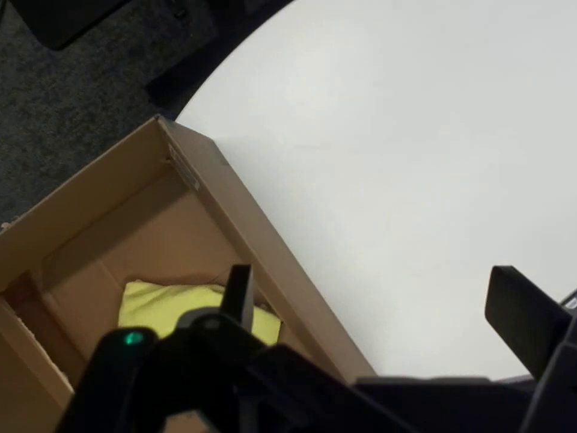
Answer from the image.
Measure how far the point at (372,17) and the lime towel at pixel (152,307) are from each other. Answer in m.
Close to 0.520 metres.
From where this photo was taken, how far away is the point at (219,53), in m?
The camera is 1.345 metres from the point at (219,53).
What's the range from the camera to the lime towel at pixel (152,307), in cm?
63.6 centimetres or so.
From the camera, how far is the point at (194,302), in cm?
The point at (194,302) sits about 63.0 centimetres away.
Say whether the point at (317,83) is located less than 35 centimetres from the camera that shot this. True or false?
False.
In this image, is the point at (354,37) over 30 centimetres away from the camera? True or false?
True.
